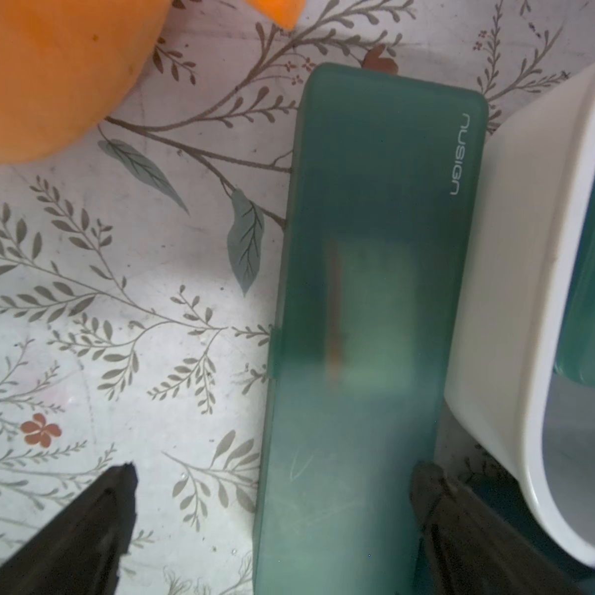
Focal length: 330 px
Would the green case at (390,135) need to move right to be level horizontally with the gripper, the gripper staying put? no
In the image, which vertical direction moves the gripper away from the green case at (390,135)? down
